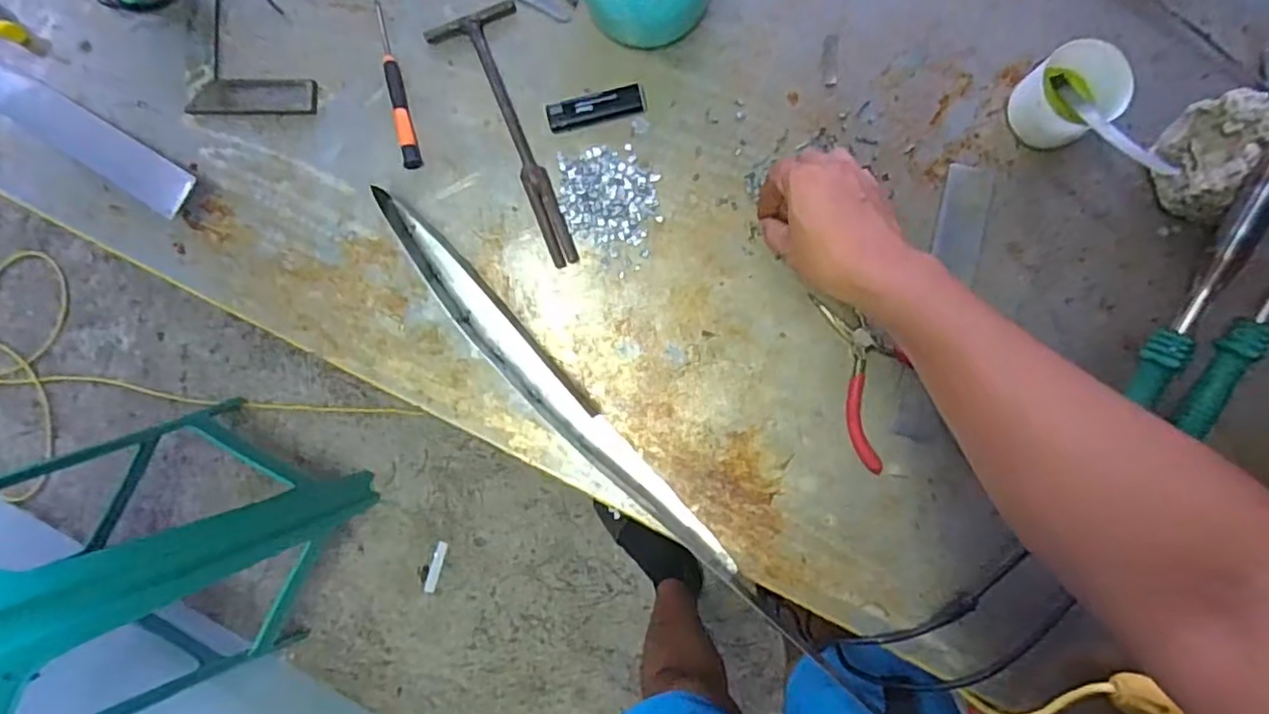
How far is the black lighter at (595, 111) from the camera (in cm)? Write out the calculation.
Edge pixels: (547, 120), (644, 96)
True size ≈ 8.3 cm
Apparent size = √((644 − 547)² + (120 − 96)²) = 100 px
Focal length ≈ 660 px
Depth = focal length × true size / apparent size = 660 × 8.3 / 100 = 54.8 cm
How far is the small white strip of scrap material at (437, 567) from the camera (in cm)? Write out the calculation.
Edge pixels: (442, 541), (427, 593)
True size ≈ 10.8 cm
Apparent size = √((442 − 427)² + (593 − 541)²) = 54 px
Depth = focal length × true size / apparent size = 660 × 10.8 / 54 = 132.0 cm
